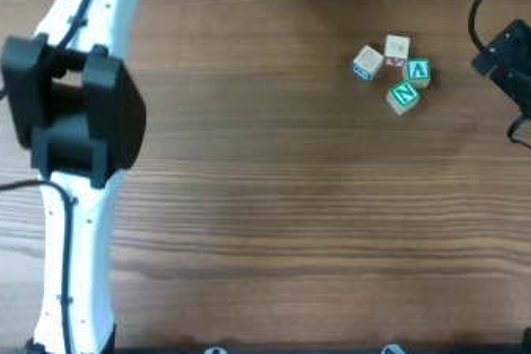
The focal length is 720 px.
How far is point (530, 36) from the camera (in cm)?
73.5
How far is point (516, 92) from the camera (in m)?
0.74
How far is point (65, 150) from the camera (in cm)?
59.6
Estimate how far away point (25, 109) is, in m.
0.57
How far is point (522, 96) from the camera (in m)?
0.73
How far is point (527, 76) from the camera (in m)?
0.73
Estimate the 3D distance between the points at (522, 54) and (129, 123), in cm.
40.6
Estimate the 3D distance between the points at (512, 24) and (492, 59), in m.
0.04
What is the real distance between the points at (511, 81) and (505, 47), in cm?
3.9
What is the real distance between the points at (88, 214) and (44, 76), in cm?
12.4
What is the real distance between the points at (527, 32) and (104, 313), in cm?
51.5
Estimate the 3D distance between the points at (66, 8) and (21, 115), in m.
0.10
